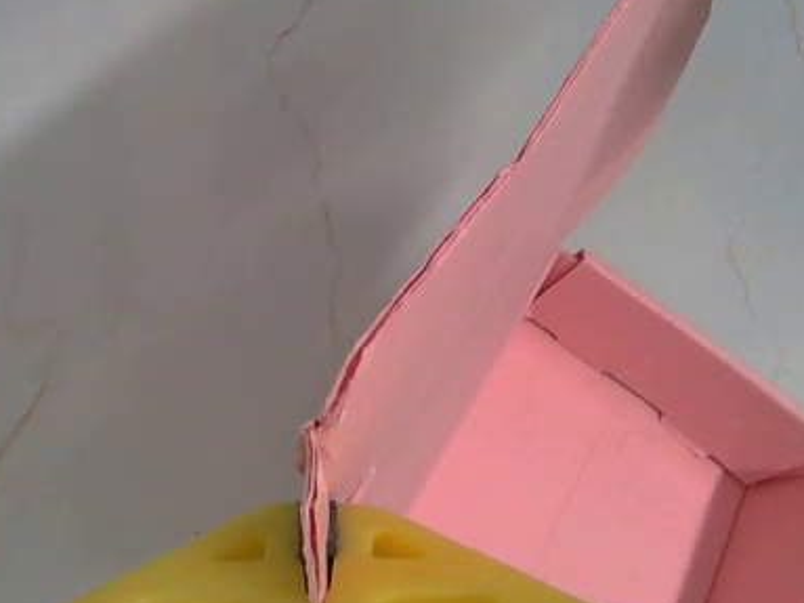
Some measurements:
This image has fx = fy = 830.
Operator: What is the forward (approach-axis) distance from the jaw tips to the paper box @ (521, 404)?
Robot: 16.3 cm.
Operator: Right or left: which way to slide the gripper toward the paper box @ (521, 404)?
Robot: Right.
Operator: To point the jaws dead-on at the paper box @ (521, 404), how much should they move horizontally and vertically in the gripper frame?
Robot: Right by 7.0 cm and down by 10.0 cm.
